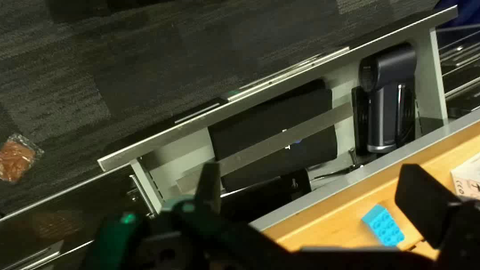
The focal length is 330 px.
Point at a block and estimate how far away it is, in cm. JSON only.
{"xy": [379, 220], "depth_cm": 45.0}
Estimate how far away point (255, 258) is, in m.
0.083
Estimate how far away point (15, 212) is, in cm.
123.8
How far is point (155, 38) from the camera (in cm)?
125.4
